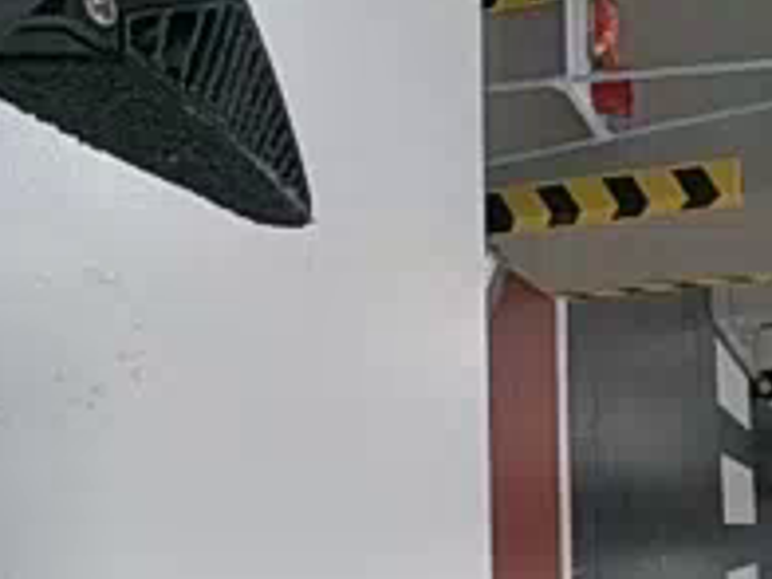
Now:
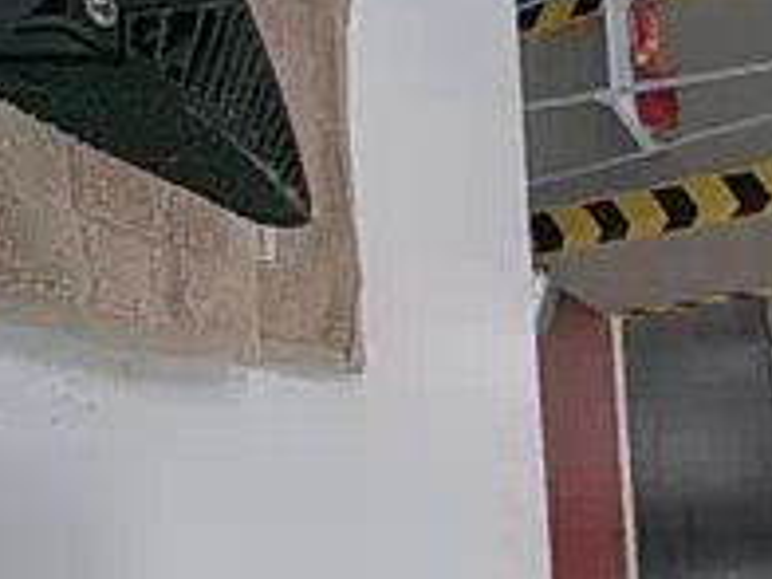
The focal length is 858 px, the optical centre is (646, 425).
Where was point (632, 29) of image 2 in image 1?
[590, 19]
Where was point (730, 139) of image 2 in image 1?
[683, 134]
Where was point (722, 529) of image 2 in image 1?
[657, 512]
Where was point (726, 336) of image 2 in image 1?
[668, 322]
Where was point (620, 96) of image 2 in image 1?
[576, 84]
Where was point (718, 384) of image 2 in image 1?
[660, 369]
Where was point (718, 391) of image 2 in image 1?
[659, 377]
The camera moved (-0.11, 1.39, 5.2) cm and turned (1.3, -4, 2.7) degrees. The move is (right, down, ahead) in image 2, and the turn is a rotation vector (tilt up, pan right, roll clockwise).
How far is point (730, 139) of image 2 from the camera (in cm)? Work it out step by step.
Same point in image 1: (683, 134)
Lens distortion: small
Corrected for the turn = (683, 134) rotated by (-1.3, 4, -2.7) degrees = (729, 151)
Shift in y = 151 − 139 = 12 px
Pixels from centre = 151 − 425 = -274 px
Depth = (focal length × move down − pixels from centre × move ahead) ÷ shift = (858 × 1.39 − (-274) × 5.2) ÷ 12 = (1192.62 − (-1424.8)) ÷ 12 = 2617.42 ÷ 12 = 218.1 cm
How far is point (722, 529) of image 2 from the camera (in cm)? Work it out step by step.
Same point in image 1: (657, 512)
Lens distortion: small
Corrected for the turn = (657, 512) rotated by (-1.3, 4, -2.7) degrees = (722, 530)
Shift in y = 530 − 529 = 1 px, too small to triangulate
Depth ≈ 441.1 cm
